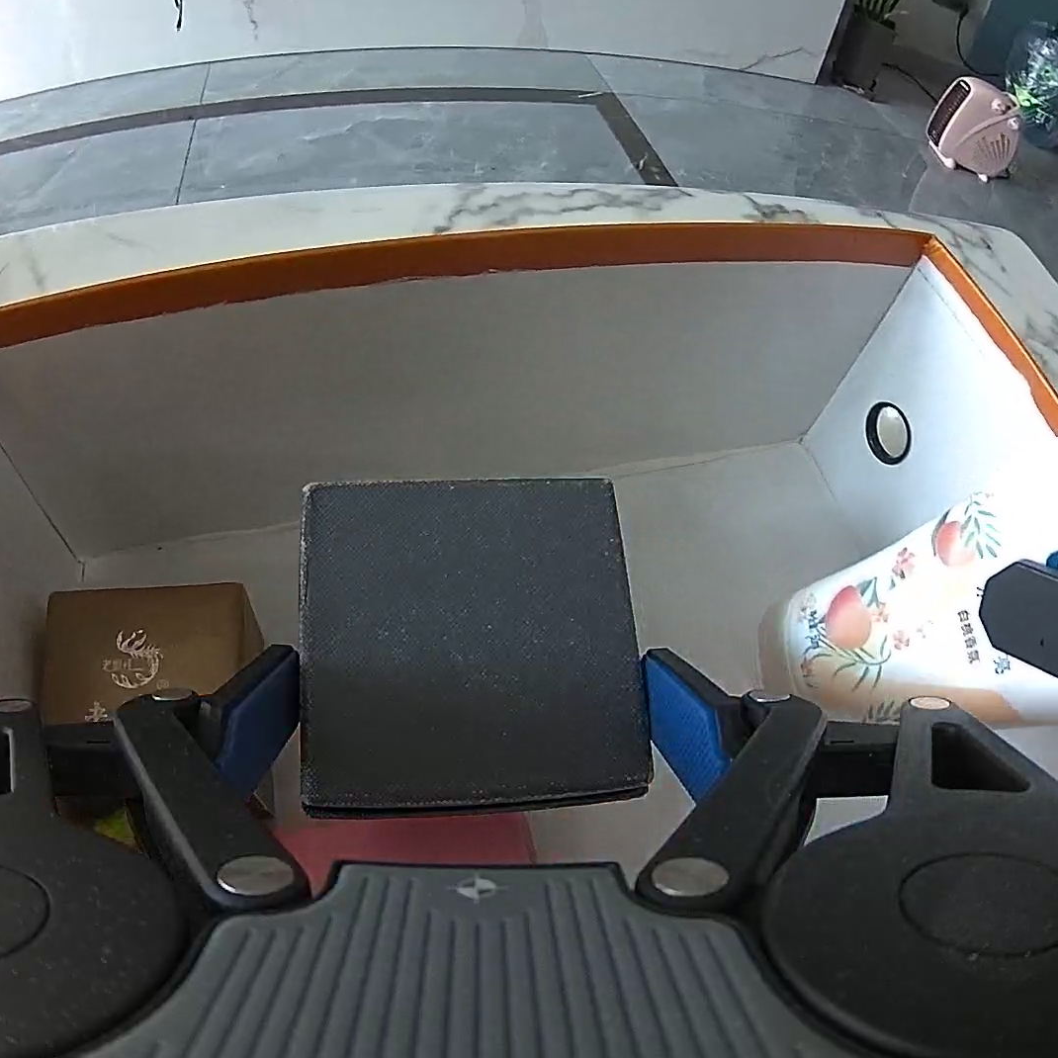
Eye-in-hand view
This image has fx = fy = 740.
- A crop window starts centred on the image; to bring it closer to the small brown box near column 147, row 646, should it slide right or left?
- left
- Taking x to grow rightward, would the offset dx = x_object - x_centre for the small brown box near column 147, row 646 be positive or negative?
- negative
